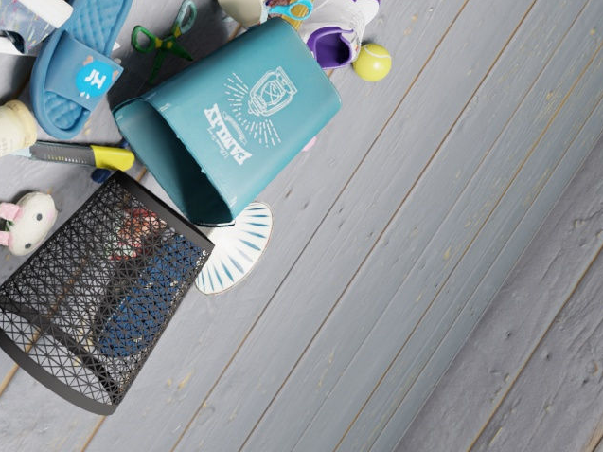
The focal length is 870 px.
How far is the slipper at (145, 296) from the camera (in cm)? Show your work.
Edge pixels: (187, 240), (110, 357)
Real size parallel to the image plane: about 21.5 cm
Size in the image = sqrt((187 - 110)^2 + (357 - 240)^2) = 140 px
Distance from the camera = focal length * real size / size in the image = 870 * 21.5 / 140 = 133.6 cm
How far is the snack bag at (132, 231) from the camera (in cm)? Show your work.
Edge pixels: (142, 206), (117, 262)
Real size parallel to the image plane: about 8.8 cm
Size in the image = sqrt((142 - 117)^2 + (262 - 206)^2) = 61 px
Distance from the camera = focal length * real size / size in the image = 870 * 8.8 / 61 = 125.5 cm
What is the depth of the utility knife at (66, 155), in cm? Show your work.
Edge pixels: (17, 150), (134, 162)
Real size parallel to the image plane: about 14.9 cm
Size in the image = sqrt((134 - 17)^2 + (162 - 150)^2) = 118 px
Distance from the camera = focal length * real size / size in the image = 870 * 14.9 / 118 = 109.9 cm
